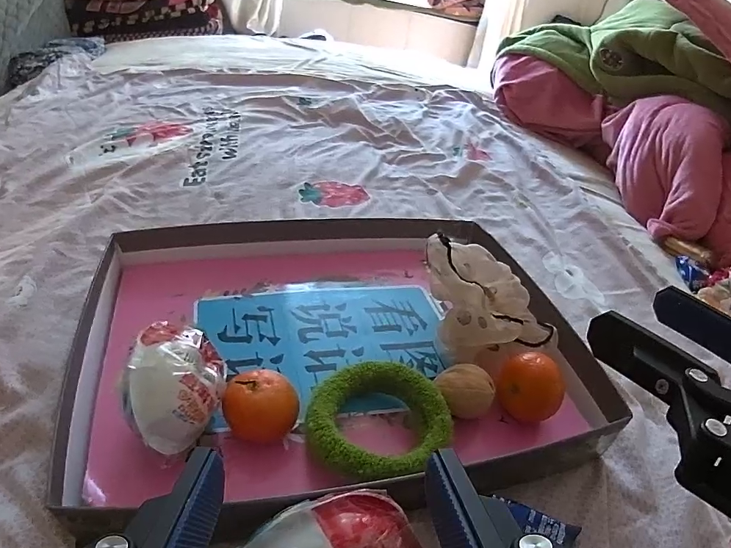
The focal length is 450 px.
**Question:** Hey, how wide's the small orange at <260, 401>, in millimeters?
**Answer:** ~37 mm

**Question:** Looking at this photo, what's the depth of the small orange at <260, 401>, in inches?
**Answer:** ~8.3 in

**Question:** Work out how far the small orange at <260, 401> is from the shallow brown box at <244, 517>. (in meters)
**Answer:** ~0.057 m

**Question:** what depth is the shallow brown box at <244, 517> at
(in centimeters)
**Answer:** ~17.4 cm

